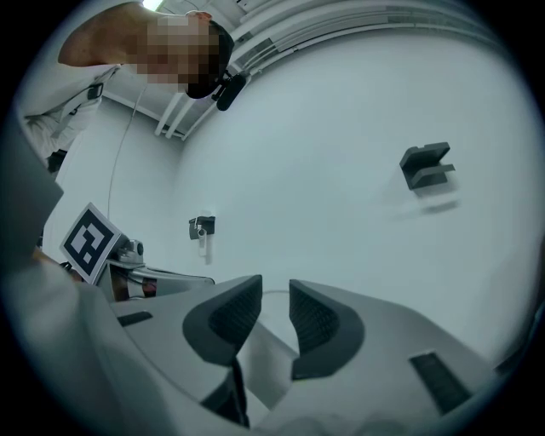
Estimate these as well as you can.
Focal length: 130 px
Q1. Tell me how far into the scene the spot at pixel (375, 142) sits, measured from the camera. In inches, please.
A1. 14.2 inches

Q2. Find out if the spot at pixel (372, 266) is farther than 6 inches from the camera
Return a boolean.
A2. true

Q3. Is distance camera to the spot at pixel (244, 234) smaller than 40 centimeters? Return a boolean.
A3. false

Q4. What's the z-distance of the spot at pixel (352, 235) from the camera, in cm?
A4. 37.0 centimeters

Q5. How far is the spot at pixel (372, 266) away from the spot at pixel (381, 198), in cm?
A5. 21.2 centimeters

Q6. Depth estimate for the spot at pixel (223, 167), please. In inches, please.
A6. 32.9 inches

